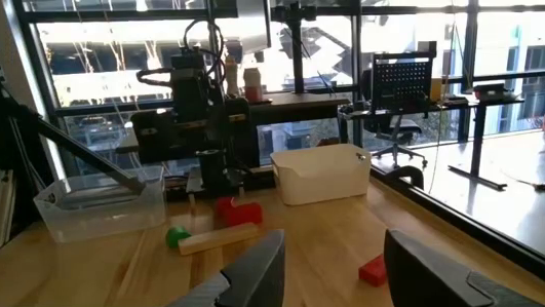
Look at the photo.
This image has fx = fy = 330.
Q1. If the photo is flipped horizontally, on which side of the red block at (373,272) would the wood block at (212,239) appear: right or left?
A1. Right

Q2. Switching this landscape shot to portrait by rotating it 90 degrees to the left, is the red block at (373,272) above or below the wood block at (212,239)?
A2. Above

